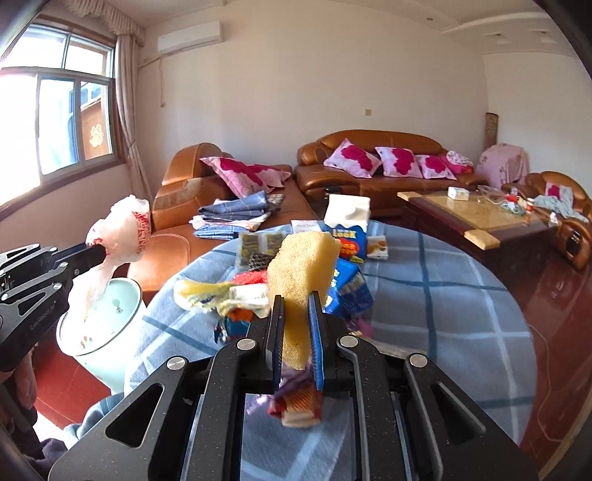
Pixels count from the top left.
- distance from camera to the yellow sponge at column 303, row 266 (millimetres): 122
- the yellow sponge at column 303, row 266 ↔ the wooden coffee table at column 473, row 211 distance (millimetres): 1415
- the wooden coffee table at column 473, row 211 compared to the surface at column 150, row 340, nearer: surface at column 150, row 340
- the surface at column 213, row 228 distance from viewpoint (millimetres): 1017
